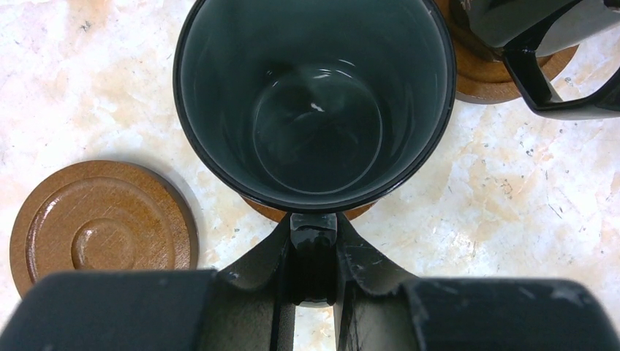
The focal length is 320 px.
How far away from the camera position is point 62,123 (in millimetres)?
198

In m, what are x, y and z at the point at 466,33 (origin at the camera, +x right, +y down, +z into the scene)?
(0.086, -0.081, 0.178)

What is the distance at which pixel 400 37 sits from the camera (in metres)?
0.121

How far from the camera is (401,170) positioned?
101 mm

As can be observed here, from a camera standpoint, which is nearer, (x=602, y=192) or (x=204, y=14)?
(x=204, y=14)

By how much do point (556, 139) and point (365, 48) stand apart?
144 mm

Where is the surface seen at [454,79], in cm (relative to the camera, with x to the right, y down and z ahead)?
(4.3, -3.0, 9.8)

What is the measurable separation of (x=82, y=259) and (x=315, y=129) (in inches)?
6.36

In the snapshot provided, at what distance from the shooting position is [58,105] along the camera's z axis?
0.199 metres

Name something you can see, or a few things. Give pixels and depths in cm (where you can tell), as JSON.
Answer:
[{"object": "dark green cup", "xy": [314, 110], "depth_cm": 17.6}, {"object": "coaster", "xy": [257, 208]}]

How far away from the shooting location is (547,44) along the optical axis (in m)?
0.142

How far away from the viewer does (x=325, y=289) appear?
110mm

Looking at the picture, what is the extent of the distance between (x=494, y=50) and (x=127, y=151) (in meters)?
0.218

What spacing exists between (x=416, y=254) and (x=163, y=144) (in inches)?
6.81

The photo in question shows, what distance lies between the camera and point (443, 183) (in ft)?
0.646

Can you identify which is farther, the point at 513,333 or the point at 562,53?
the point at 562,53

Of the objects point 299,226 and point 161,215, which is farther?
point 161,215

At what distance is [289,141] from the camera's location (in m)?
0.174
